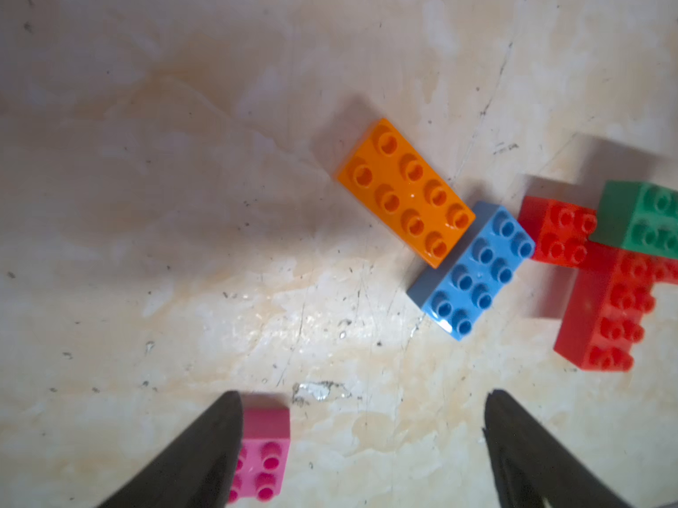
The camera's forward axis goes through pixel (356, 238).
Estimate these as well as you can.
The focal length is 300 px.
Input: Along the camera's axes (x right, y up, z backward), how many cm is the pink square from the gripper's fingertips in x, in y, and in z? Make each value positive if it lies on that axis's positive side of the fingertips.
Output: [-5.0, -5.7, -4.9]
